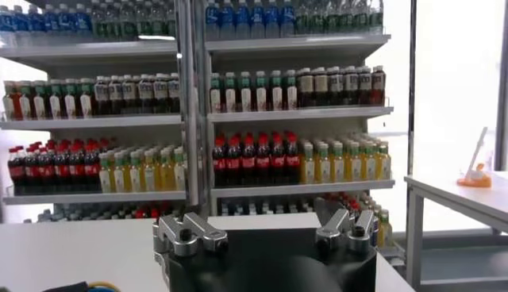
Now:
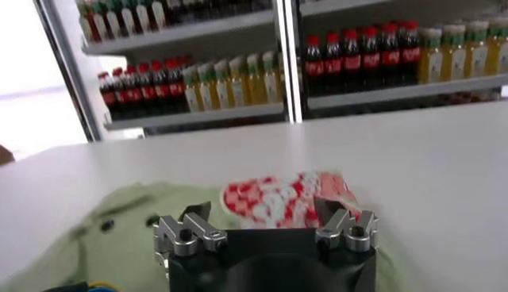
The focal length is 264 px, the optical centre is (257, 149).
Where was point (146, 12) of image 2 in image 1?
[74, 101]
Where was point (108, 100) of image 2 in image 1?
[15, 174]
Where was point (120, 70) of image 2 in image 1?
[36, 146]
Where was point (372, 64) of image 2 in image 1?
[263, 165]
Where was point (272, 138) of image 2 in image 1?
[137, 234]
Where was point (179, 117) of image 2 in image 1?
[90, 196]
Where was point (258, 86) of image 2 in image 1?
[169, 174]
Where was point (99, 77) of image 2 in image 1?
[11, 151]
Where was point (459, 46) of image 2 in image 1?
[326, 158]
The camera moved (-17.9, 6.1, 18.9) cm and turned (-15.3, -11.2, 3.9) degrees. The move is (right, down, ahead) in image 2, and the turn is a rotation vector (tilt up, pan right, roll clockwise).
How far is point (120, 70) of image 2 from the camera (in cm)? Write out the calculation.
In image 1: (36, 146)
Lens distortion: small
Without the rotation = (36, 146) rotated by (15.3, 11.2, -3.9) degrees = (105, 91)
Disparity in y = 91 − 70 = 21 px
Pixels from centre = 91 − 149 = -58 px
Depth = (focal length × move down − pixels from centre × move ahead) / disparity = (264 × 6.1 − (-58) × 18.9) / 21 = (1610.4 − (-1096.2)) / 21 = 2706.6 / 21 = 128.9 cm
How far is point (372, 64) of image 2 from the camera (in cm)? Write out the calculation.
In image 1: (263, 165)
Lens distortion: small
Without the rotation = (263, 165) rotated by (15.3, 11.2, -3.9) degrees = (315, 91)
Disparity in x = 315 − 372 = -57 px
Pixels from centre = 315 − 257 = 58 px
Depth = (focal length × move right − pixels from centre × move ahead) / disparity = (264 × (-17.9) − 58 × 18.9) / (-57) = (-4725.6 − 1096.2) / (-57) = -5821.8 / (-57) = 102.1 cm
